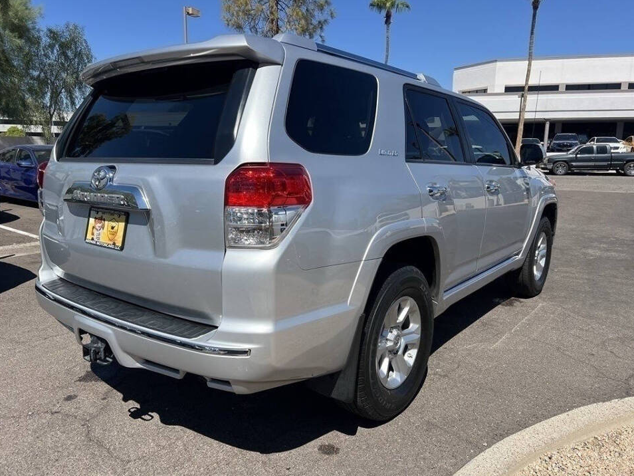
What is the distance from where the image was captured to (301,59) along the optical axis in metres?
2.52

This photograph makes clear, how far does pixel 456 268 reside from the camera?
3.71 m

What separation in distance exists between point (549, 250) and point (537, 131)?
4676 cm

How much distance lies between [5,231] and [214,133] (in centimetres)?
848

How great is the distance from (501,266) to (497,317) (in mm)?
658

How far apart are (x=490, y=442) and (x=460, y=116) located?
2423 millimetres

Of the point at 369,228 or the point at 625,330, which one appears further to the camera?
the point at 625,330

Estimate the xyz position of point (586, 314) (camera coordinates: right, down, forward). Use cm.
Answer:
(266, 75, 511)

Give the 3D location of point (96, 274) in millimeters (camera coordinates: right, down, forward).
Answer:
(-1193, 196, 2807)

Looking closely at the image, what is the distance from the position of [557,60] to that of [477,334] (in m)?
51.2

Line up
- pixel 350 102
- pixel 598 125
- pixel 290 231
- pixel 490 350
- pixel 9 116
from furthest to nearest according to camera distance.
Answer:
pixel 598 125 > pixel 9 116 > pixel 490 350 > pixel 350 102 > pixel 290 231

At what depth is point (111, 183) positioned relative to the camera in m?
2.59

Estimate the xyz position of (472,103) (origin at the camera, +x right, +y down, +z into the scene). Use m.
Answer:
(1.33, -1.15, 4.43)

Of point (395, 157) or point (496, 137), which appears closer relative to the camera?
point (395, 157)

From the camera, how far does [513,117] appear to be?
1704 inches

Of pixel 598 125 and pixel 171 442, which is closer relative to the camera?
pixel 171 442

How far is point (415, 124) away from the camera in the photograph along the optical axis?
3332 millimetres

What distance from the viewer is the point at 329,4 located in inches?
813

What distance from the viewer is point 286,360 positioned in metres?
2.30

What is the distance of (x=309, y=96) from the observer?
8.34 ft

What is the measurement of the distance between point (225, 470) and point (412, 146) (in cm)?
212

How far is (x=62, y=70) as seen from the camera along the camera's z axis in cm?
3009

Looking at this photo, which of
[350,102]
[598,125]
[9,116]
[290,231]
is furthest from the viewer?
[598,125]
